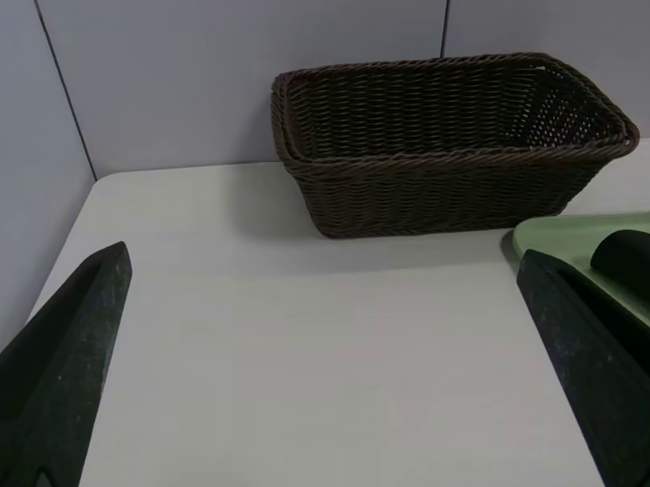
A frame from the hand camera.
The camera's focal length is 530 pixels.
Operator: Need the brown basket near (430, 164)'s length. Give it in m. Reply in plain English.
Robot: A ruler laid along the brown basket near (430, 164) would read about 0.290 m.
